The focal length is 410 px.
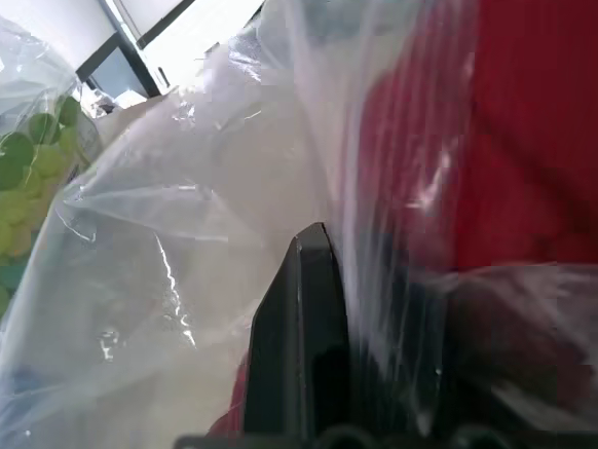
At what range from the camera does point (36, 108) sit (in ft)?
1.079

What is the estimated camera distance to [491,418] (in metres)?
0.082

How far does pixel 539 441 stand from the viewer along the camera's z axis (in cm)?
5.6

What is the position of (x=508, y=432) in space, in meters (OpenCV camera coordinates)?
(0.030, 0.030, 0.058)

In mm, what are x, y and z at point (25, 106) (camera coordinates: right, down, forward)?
(-229, -99, 327)

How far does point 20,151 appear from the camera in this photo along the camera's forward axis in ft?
0.995

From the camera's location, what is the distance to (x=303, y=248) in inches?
3.10

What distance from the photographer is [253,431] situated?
6.6 cm

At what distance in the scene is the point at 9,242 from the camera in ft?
0.918

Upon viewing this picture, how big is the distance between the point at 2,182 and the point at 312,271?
30.8cm

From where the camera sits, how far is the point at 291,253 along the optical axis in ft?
0.257

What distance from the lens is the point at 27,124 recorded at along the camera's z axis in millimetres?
316

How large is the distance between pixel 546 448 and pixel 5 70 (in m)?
0.438

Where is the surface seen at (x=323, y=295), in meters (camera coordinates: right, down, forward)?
(0.004, 0.012, 0.070)
